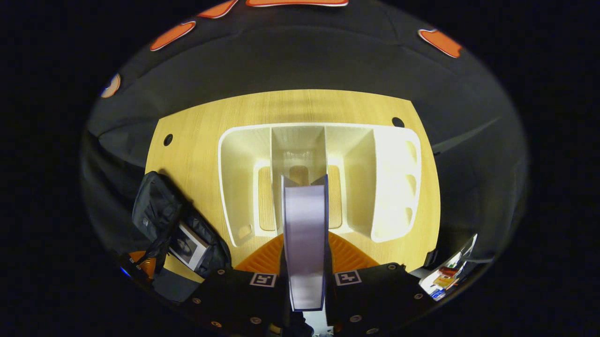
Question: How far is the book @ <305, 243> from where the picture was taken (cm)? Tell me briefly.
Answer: The book @ <305, 243> has a depth from the camera of 11.3 centimeters.

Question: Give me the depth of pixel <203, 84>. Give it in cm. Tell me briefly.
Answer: From the viewpoint of this photo, pixel <203, 84> is 27.8 centimeters away.

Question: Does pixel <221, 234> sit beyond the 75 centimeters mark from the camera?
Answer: no

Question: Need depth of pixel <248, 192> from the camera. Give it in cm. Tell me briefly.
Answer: The estimated depth of pixel <248, 192> from the camera is 32.1 centimeters.

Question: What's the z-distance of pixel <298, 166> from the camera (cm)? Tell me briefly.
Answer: Pixel <298, 166> lies at roughly 36.0 centimeters from the camera.

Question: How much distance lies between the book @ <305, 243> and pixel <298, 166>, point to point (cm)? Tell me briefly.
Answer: Pixel <298, 166> lies at a distance from the book @ <305, 243> of about 26.0 centimeters.

